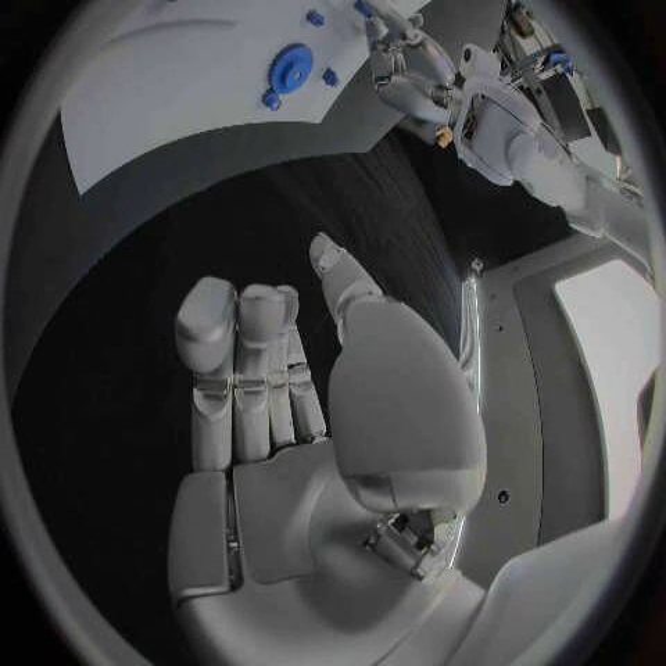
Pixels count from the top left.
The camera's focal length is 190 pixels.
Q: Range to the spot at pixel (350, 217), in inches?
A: 41.6 inches
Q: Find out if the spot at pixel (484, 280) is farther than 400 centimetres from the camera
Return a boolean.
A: false
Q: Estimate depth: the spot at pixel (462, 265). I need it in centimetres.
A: 241.9 centimetres
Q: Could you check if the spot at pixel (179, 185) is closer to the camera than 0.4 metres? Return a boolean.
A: true
